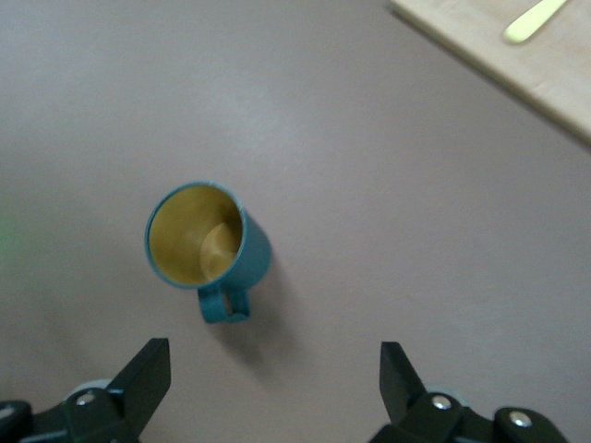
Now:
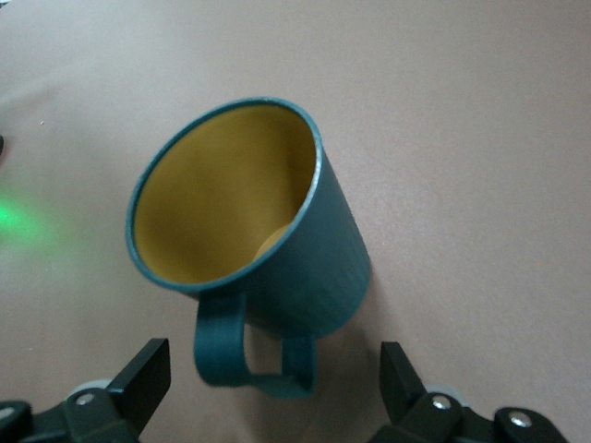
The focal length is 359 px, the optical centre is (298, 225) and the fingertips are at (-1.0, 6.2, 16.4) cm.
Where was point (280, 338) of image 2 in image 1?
[230, 294]
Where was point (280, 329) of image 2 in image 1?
[231, 292]
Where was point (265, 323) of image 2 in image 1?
[226, 291]
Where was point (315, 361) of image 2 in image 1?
[248, 300]
